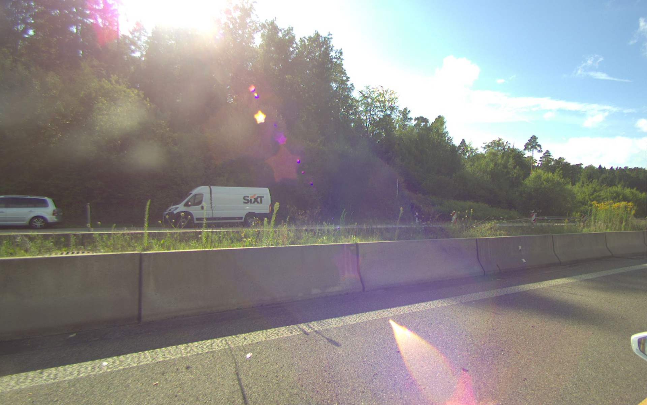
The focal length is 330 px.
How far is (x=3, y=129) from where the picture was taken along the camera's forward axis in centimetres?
1866

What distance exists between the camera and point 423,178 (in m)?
53.8

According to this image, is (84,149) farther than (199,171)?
No

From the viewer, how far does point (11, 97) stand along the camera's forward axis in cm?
2085

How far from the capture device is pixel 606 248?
37.5 ft

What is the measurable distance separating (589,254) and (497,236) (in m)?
4.68

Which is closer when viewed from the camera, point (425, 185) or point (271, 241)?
point (271, 241)

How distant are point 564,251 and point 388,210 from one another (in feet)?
82.8

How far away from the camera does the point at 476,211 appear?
4292 centimetres

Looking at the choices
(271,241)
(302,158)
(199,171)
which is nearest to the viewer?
(271,241)

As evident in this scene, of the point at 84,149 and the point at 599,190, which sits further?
the point at 599,190

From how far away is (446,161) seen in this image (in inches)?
2649

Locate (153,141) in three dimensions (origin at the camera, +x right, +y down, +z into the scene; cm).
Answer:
(-1140, -402, 2194)

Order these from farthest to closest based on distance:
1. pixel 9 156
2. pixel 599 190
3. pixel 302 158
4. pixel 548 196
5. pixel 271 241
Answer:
pixel 599 190
pixel 548 196
pixel 302 158
pixel 9 156
pixel 271 241

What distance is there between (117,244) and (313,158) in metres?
27.5

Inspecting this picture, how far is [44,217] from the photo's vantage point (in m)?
16.6

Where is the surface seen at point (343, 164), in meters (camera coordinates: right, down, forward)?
(1.81, -3.97, 33.64)

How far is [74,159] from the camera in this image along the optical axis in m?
20.6

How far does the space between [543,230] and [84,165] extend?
2609cm

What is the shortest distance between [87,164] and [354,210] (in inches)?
862

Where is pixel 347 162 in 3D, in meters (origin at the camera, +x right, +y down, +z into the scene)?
(2.19, -4.14, 33.39)

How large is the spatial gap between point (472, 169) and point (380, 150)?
2316cm

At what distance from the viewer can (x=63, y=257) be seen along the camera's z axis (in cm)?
399
